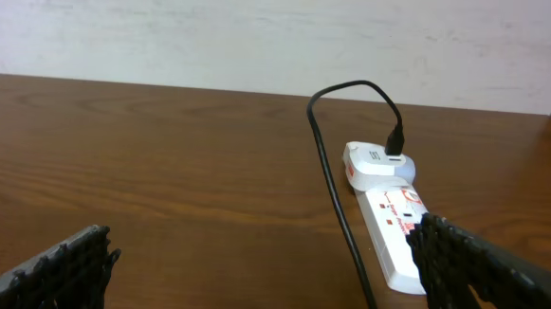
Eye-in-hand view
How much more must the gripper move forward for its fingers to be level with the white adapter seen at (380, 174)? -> 8.3 in
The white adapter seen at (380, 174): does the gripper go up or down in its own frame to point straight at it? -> down
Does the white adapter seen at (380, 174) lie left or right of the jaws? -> right
